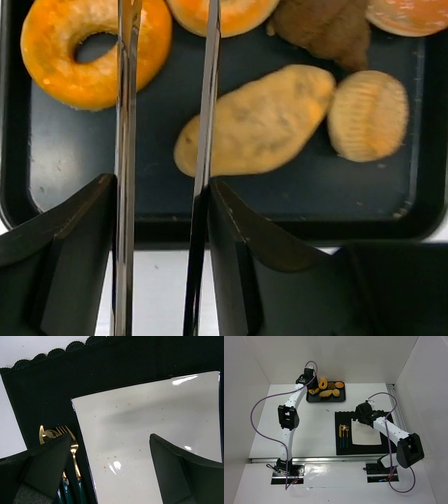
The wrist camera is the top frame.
Centering the tool tip on the round bun @ (369, 115) calls for a sideways translation of 137 mm right.
The black tray @ (10, 100) is located 143 mm from the end effector's fingertips.
The approach depth from the fingertips to the long roll @ (262, 120) is about 89 mm.
The approach depth from the fingertips to the round bun @ (369, 115) is about 96 mm.
